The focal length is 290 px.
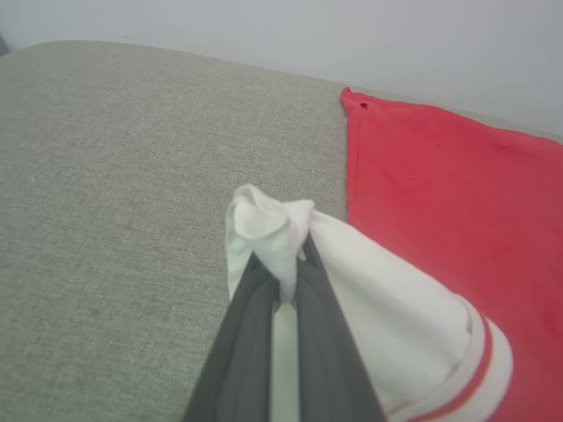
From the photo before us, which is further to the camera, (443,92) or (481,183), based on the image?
(443,92)

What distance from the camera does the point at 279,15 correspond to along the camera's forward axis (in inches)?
18.27

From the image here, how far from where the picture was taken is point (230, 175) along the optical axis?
21.0 centimetres

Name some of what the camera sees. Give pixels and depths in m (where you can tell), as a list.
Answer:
- white cloth (394, 328)
- pale wall (336, 36): 0.472 m

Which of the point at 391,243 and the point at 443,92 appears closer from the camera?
the point at 391,243

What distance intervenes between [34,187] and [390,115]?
0.992 feet

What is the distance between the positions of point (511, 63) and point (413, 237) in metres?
0.495

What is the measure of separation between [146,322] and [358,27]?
517mm

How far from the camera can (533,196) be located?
228 mm

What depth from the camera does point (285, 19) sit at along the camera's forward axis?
0.466 metres

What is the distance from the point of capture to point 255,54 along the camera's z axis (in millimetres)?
516

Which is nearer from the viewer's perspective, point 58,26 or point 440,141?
point 440,141

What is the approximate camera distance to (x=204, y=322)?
0.147 m

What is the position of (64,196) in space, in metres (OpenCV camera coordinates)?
(-0.138, -0.010, 0.185)

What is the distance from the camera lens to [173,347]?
5.48 inches

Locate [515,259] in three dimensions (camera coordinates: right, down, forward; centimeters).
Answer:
(16.0, 3.3, 18.3)

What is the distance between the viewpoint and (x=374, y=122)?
0.275m

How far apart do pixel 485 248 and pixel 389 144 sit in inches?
4.66
